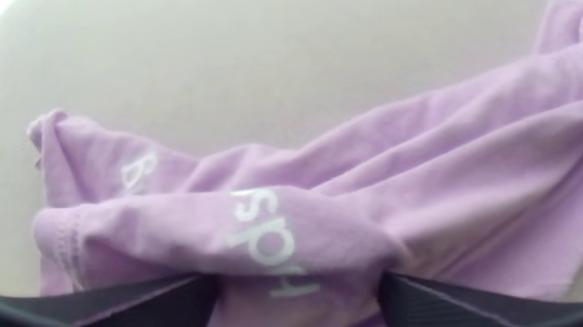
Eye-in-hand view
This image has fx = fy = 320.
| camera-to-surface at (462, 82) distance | 14.6 centimetres |
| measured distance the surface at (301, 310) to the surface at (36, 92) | 21.4 centimetres |
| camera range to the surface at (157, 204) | 9.8 centimetres |
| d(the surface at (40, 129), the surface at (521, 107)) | 23.4 centimetres |
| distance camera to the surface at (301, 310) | 10.4 centimetres |
